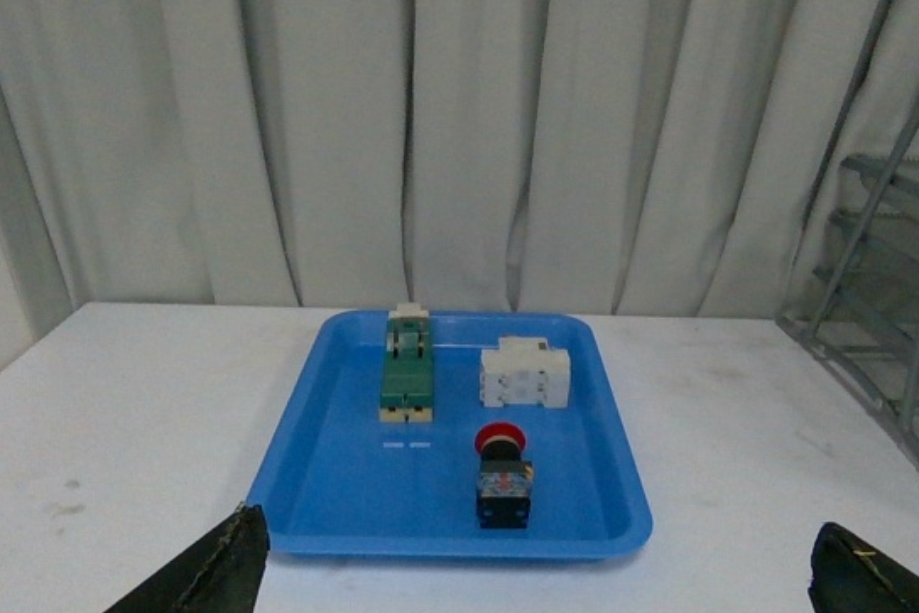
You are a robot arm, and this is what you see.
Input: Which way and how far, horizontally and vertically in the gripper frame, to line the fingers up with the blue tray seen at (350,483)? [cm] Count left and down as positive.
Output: [9.4, 24.9]
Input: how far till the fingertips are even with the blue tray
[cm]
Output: 31.4
